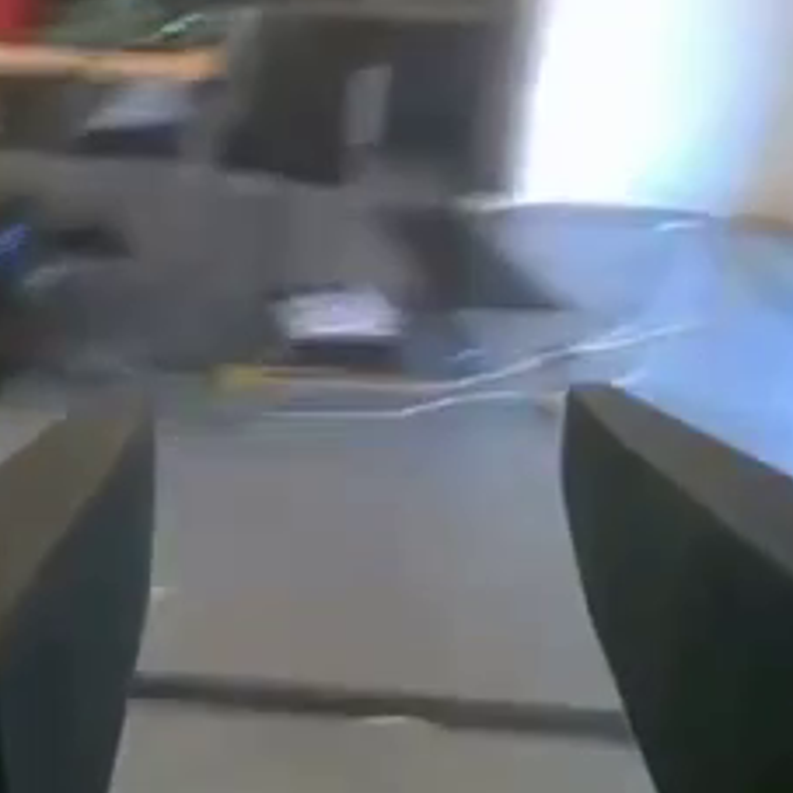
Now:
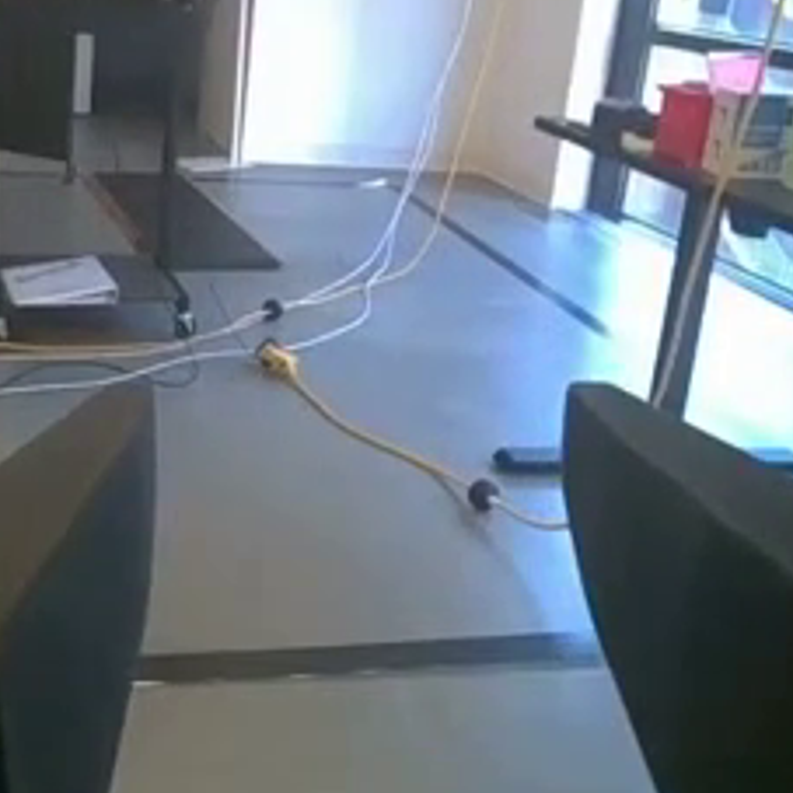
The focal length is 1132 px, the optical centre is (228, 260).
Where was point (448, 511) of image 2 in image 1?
hidden
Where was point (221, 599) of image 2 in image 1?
[495, 647]
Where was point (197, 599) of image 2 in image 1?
[470, 644]
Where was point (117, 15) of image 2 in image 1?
[408, 49]
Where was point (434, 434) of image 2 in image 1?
hidden
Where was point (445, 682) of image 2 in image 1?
hidden
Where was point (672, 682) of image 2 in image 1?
on the gripper
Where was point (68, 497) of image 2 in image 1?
on the gripper
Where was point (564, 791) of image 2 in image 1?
out of view
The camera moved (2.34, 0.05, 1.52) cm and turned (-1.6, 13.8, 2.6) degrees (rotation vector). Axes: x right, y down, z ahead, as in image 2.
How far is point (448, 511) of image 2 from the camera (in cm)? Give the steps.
In image 1: hidden, so can't triangulate
Depth ≈ 236.8 cm
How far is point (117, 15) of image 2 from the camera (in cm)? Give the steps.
In image 1: (408, 49)
Lens distortion: small
Corrected for the turn = (408, 49) rotated by (1.6, -13.8, -2.6) degrees = (123, 16)
Shift in x = 123 - 117 = 6 px, too small to triangulate
Depth ≈ 309.4 cm
